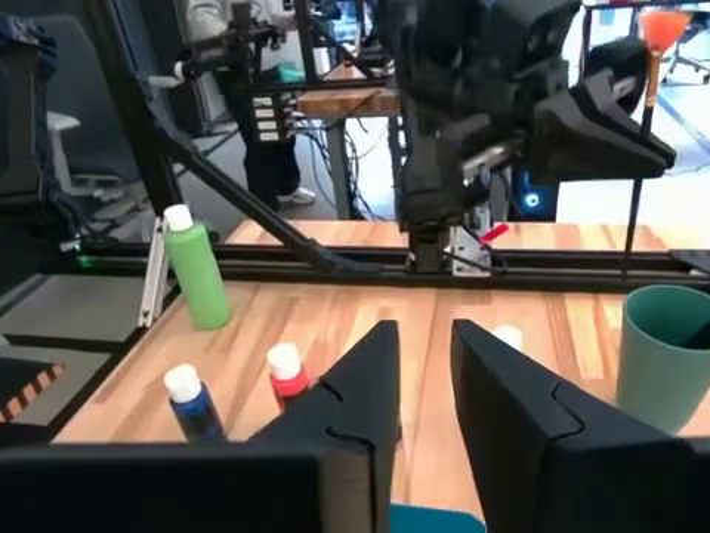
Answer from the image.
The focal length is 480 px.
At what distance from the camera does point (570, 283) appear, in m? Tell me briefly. In camera coordinates, point (570, 283) has a depth of 0.610 metres.
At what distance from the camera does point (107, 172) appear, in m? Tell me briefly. In camera coordinates, point (107, 172) has a depth of 2.412 metres.
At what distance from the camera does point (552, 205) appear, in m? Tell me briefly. In camera coordinates, point (552, 205) has a depth of 2.297 metres.
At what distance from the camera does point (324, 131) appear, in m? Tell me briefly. In camera coordinates, point (324, 131) has a depth of 1.719 metres.
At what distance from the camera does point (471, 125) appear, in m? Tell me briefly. In camera coordinates, point (471, 125) has a depth of 0.279 metres.
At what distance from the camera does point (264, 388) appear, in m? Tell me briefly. In camera coordinates, point (264, 388) has a depth of 0.544 metres.
